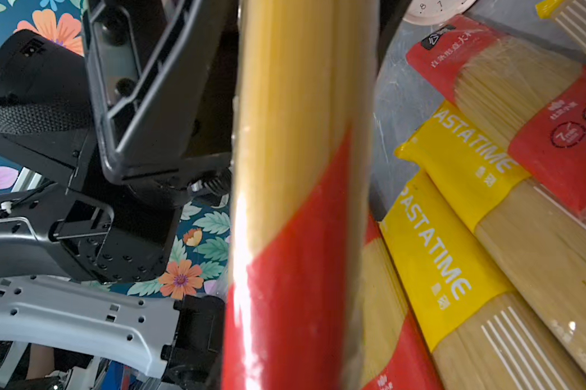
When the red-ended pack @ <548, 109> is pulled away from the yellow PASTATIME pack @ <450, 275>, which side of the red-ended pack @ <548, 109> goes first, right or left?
Right.
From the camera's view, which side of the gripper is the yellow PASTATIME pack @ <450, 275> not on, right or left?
Left.
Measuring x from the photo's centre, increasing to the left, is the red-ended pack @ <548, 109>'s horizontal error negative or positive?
Negative.
